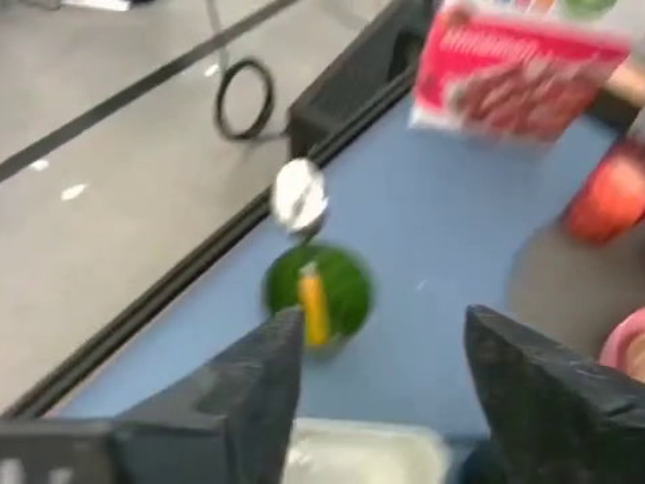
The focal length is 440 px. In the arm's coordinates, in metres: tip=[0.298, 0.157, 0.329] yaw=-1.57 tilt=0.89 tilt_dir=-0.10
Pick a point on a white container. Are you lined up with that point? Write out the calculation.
White container: pixel (343, 452)
Going straight down, the gripper lands at: (325, 448)
Error right in the picture ~ 0.016 m
Error up in the picture ~ -0.003 m
Picture right, in the arm's axes = (cos(yaw), sin(yaw)) = (cos(-1.57), sin(-1.57)) = (0.001, -1.000)
Picture up, in the arm's axes = (-sin(yaw), cos(yaw)) = (1.000, 0.001)
Move = error right * picture right + error up * picture up = 0.016 * (0.001, -1.000) + (-0.003) * (1.000, 0.001) = (-0.003, -0.016) m
New position = tip + move = (0.298, 0.157) + (-0.003, -0.016) = (0.295, 0.141) m
Distance to move = sqrt((-0.003)**2 + (-0.016)**2) = 0.016 m
Lined up (within 0.02 m)? 0.016 < 0.02, so yes
